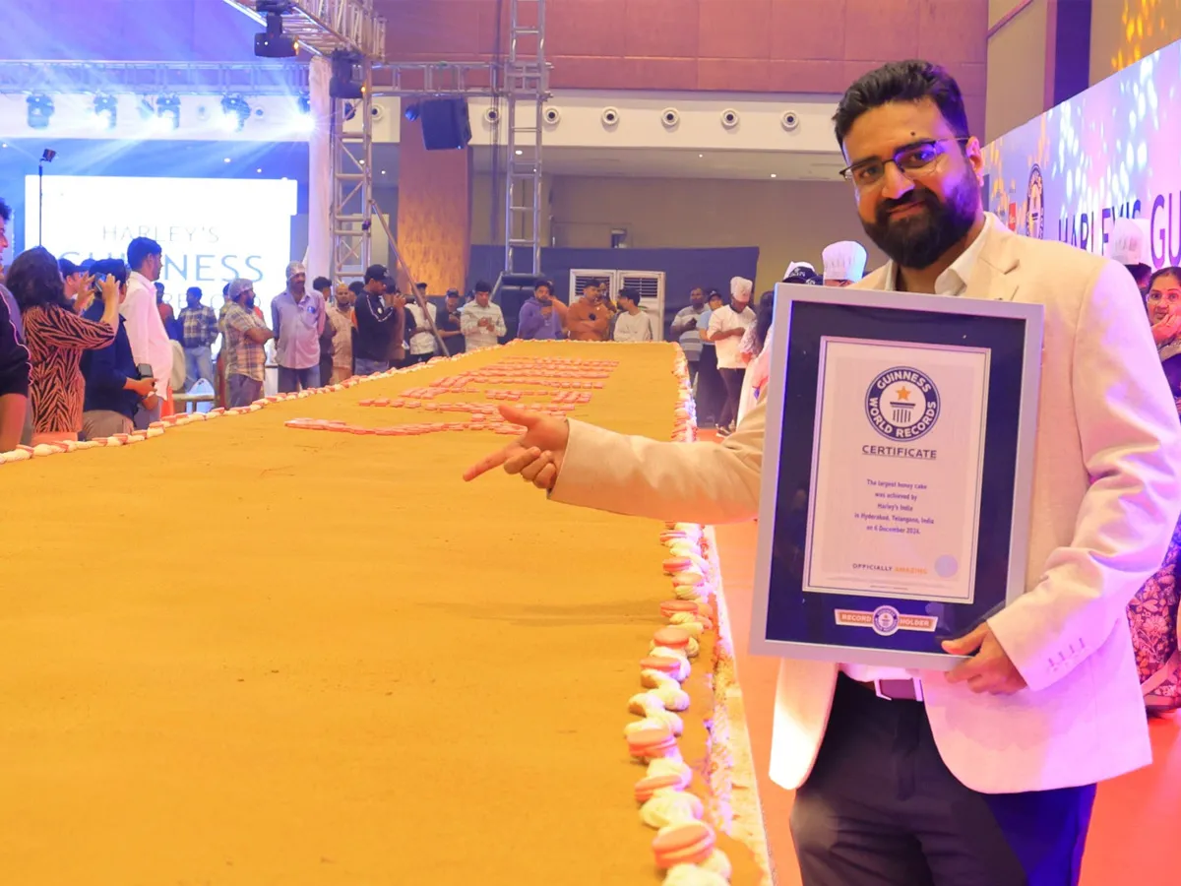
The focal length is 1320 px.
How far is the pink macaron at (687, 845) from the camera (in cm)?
94.5
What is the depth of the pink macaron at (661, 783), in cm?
106.6
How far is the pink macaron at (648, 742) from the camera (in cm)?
116.4
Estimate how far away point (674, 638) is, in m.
1.539
